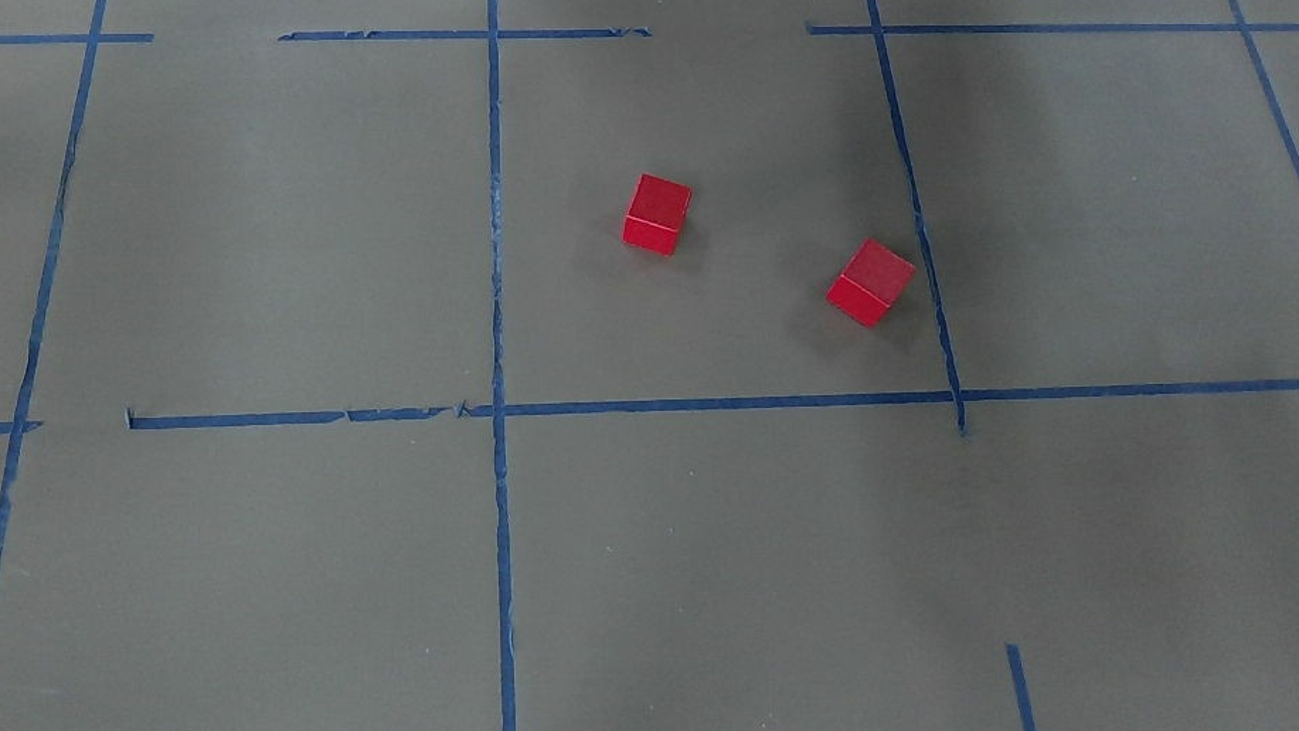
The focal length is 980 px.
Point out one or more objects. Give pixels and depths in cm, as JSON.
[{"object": "red block", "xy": [656, 216], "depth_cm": 86.3}]
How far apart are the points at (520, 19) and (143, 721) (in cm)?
71.5
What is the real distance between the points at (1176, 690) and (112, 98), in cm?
106.2
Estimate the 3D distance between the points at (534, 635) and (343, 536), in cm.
17.2
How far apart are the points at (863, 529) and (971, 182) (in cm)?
36.9
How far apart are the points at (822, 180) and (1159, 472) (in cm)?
38.7
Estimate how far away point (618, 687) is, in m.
0.75
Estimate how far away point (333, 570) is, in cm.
77.7
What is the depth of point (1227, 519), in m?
0.82
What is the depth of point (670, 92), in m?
0.98
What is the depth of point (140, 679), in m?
0.74
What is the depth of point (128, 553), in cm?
77.8
